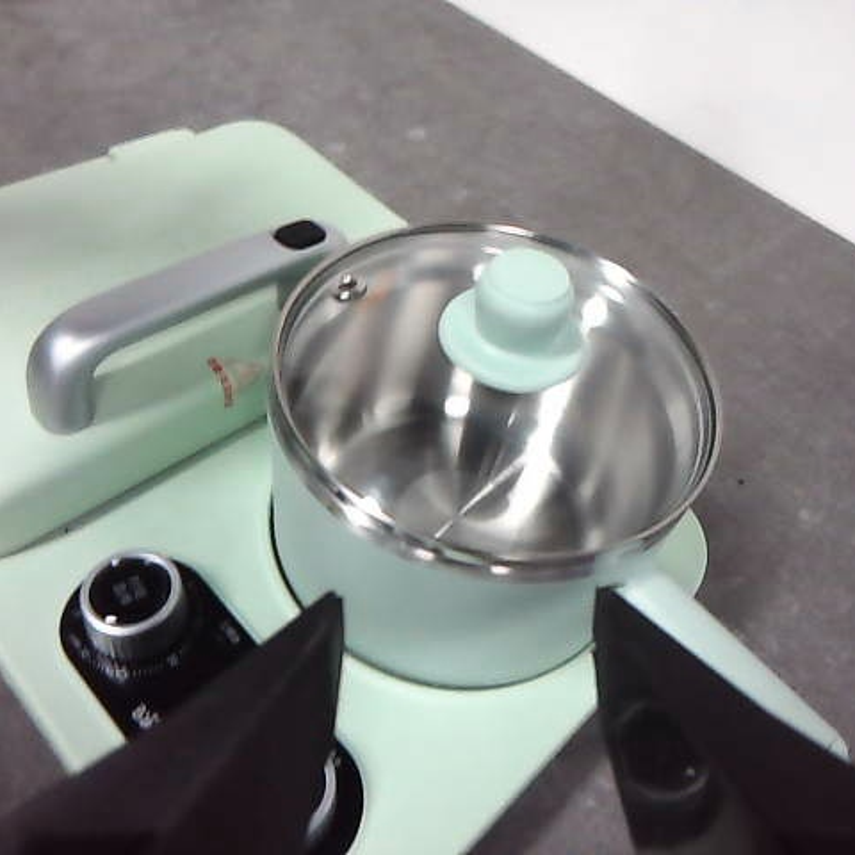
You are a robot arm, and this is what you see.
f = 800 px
Which is more compact in actual size, the knob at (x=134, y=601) or the lid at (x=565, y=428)?
=> the knob
Horizontal direction for moving the lid to the knob? (left/right)
=> left
The knob won't move. To reach it, does the lid go up or down in the image?
=> down
